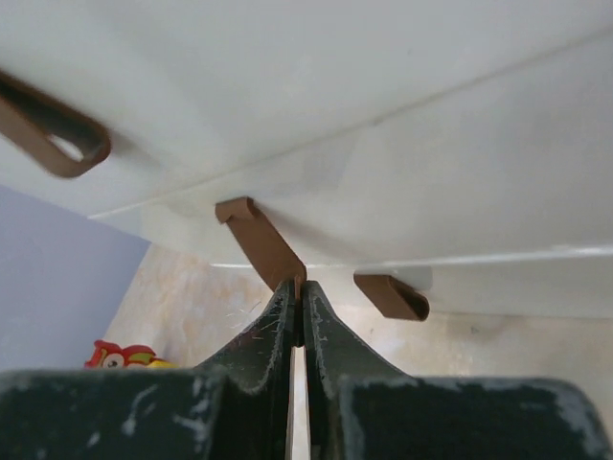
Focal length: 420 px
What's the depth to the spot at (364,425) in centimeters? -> 3.1 centimeters
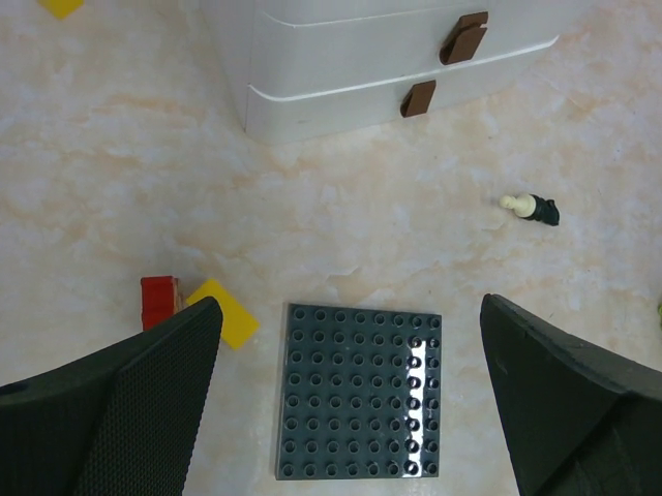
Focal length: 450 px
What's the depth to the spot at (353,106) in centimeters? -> 34.5 centimeters
